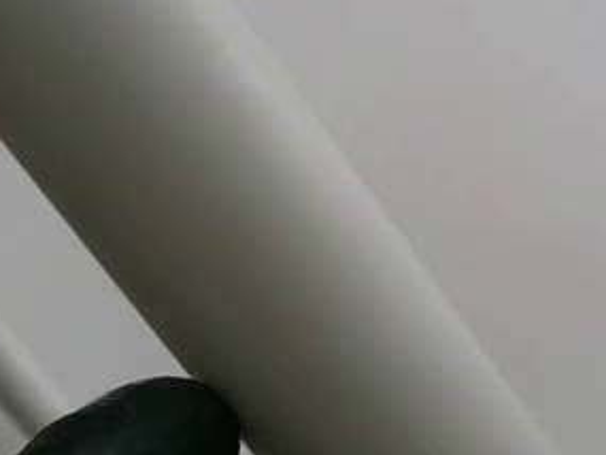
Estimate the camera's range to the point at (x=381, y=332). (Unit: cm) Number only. 9
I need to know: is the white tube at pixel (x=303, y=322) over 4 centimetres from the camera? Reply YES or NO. YES
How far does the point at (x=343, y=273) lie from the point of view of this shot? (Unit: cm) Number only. 9
